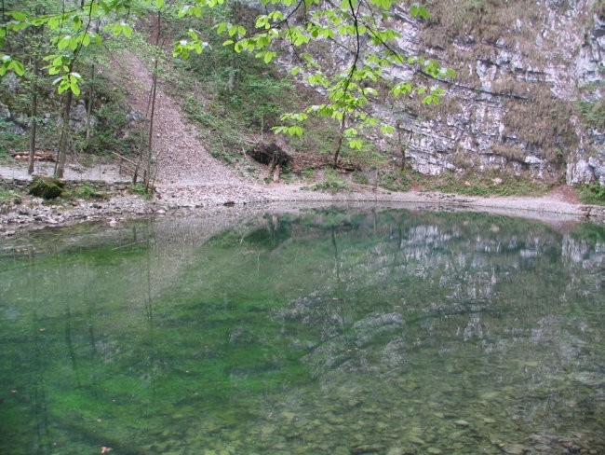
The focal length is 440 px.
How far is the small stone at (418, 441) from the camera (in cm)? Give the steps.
Edges: (408, 438), (426, 443)
Physical size ≈ 17.8 cm
Apparent size = √((426 − 408)² + (443 − 438)²) = 19 px
Depth = focal length × physical size / apparent size = 440 × 17.8 / 19 = 412.2 cm
